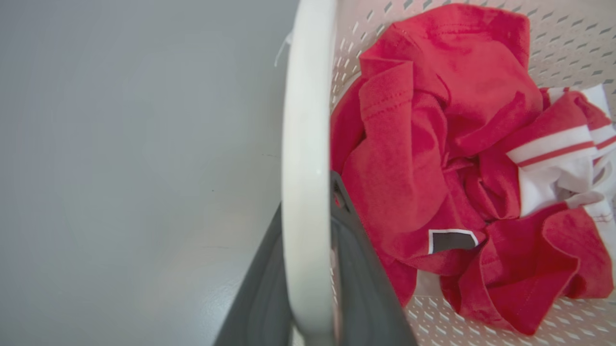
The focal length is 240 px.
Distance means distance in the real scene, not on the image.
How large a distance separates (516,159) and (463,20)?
0.09 meters

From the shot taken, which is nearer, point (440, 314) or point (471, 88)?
point (471, 88)

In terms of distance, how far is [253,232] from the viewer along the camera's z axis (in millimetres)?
209

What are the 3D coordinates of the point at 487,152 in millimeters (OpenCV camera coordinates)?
(118, -8, 150)

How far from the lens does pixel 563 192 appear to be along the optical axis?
0.459ft

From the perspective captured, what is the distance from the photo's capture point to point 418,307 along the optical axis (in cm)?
16.4

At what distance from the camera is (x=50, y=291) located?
19.2 cm

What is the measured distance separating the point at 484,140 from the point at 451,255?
0.08m

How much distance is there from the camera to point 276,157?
21.4cm

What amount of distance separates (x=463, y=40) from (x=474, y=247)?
127 mm

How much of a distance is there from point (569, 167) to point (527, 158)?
20mm

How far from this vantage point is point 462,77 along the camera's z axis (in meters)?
0.12

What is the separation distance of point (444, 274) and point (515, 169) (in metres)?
0.08

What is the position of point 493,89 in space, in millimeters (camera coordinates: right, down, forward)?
(98, -40, 120)

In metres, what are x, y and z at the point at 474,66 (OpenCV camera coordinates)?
(0.090, -0.053, 0.122)

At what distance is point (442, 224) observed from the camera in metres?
0.14

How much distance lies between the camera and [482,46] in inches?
5.00

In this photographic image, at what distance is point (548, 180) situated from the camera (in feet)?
0.45

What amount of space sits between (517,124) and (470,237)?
0.07m
